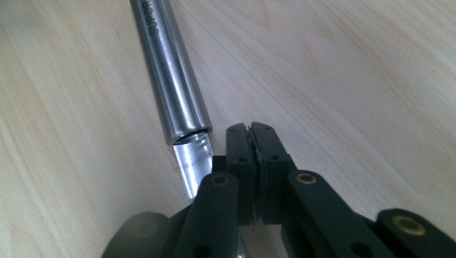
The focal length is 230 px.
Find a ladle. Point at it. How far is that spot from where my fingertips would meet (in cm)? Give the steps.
Where the fingertips would meet: pixel (245, 146), depth ≈ 11.2 cm
Ladle: pixel (168, 75), depth ≈ 11.2 cm
Ahead = object depth - fingertip depth = 11.2 - 11.2 = 0.0 cm
Right of the fingertips ≈ -3.7 cm
Down from the fingertips ≈ -3.4 cm
Total distance = √(ahead² + right² + down²) = √(0.0² + (-3.7)² + (-3.4)²) = 5.0 cm
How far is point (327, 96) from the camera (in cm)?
11.8
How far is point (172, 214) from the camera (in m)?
0.11
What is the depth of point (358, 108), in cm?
11.5
